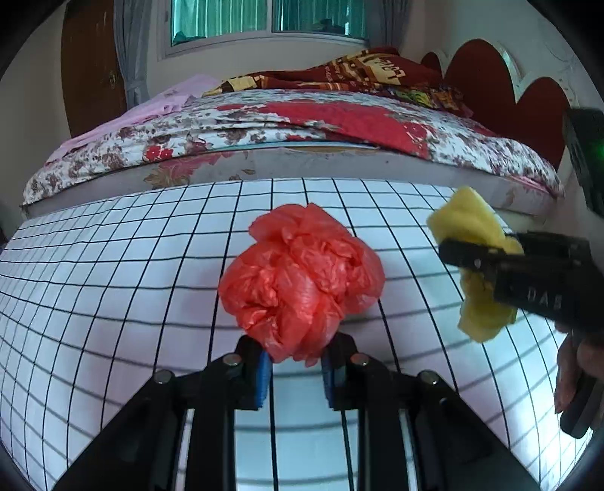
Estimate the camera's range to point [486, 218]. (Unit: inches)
About 4.4 in.
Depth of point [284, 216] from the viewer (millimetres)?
About 112 mm.
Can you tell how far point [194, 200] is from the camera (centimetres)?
About 29.5 cm.
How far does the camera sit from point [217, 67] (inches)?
About 47.2 in.
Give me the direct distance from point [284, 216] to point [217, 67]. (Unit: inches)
About 72.5 in.
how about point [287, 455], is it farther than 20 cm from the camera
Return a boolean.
False
